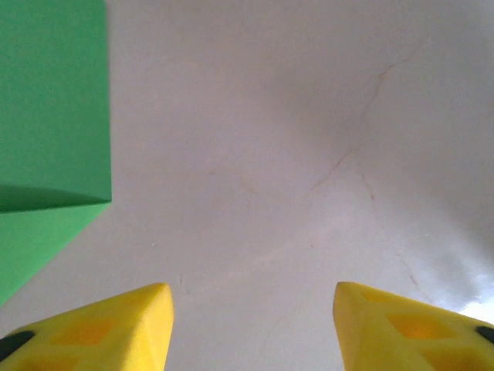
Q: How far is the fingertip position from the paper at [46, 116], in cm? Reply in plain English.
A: Measured from the fingertips, the paper at [46, 116] is 14 centimetres away.
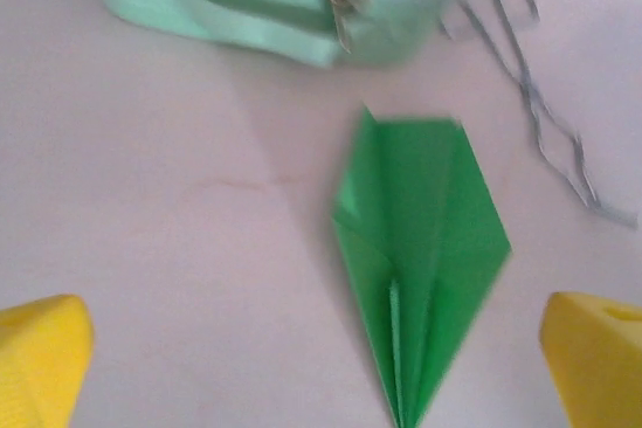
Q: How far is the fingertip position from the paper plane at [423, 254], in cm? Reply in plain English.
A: Measured from the fingertips, the paper plane at [423, 254] is 20 centimetres away.
